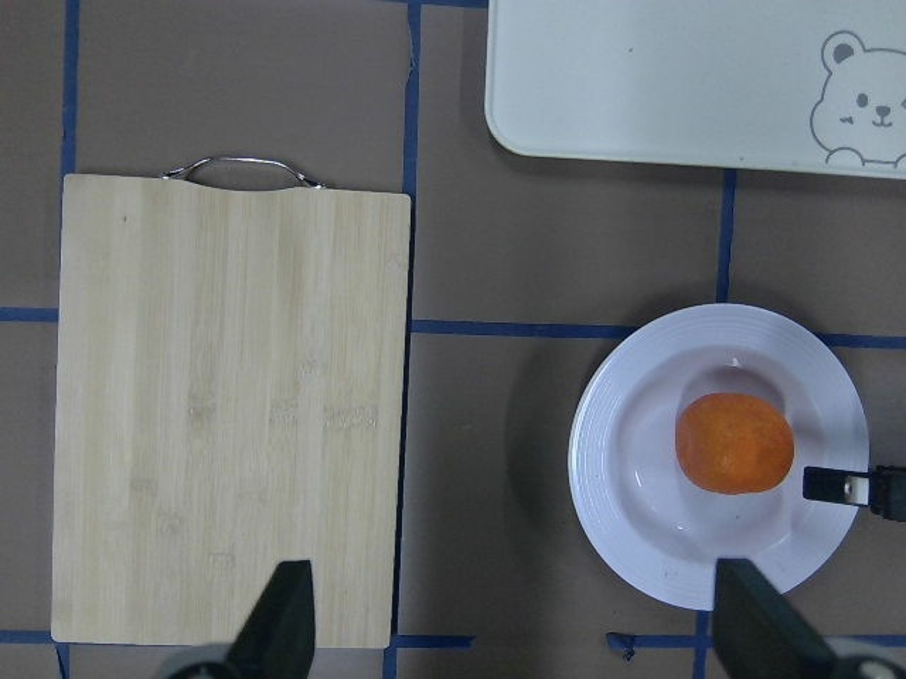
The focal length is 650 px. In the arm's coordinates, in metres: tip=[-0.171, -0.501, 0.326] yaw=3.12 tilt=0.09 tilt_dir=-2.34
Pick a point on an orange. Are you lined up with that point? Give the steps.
Orange: pixel (734, 439)
Where the gripper would land: (447, 400)
Offset right in the picture: about 0.187 m
Offset up in the picture: about -0.019 m
Picture right, in the arm's axes = (cos(yaw), sin(yaw)) = (cos(3.12), sin(3.12)) = (-1.000, 0.022)
Picture up, in the arm's axes = (-sin(yaw), cos(yaw)) = (-0.022, -1.000)
Move = offset right * picture right + offset up * picture up = 0.187 * (-1.000, 0.022) + (-0.019) * (-0.022, -1.000) = (-0.187, 0.023) m
Target = tip + move = (-0.171, -0.501) + (-0.187, 0.023) = (-0.358, -0.478) m
Distance to move = sqrt((-0.187)^2 + 0.023^2) = 0.188 m
Lined up (within 0.02 m)? 0.188 >= 0.02, so no
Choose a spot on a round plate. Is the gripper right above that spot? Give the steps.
Round plate: pixel (658, 529)
Where the gripper would land: (447, 400)
Offset right in the picture: about 0.158 m
Offset up in the picture: about -0.098 m
Picture right, in the arm's axes = (cos(yaw), sin(yaw)) = (cos(3.12), sin(3.12)) = (-1.000, 0.022)
Picture up, in the arm's axes = (-sin(yaw), cos(yaw)) = (-0.022, -1.000)
Move = offset right * picture right + offset up * picture up = 0.158 * (-1.000, 0.022) + (-0.098) * (-0.022, -1.000) = (-0.156, 0.101) m
Target = tip + move = (-0.171, -0.501) + (-0.156, 0.101) = (-0.327, -0.400) m
Distance to move = sqrt((-0.156)^2 + 0.101^2) = 0.186 m
Lined up (within 0.02 m)? 0.186 >= 0.02, so no
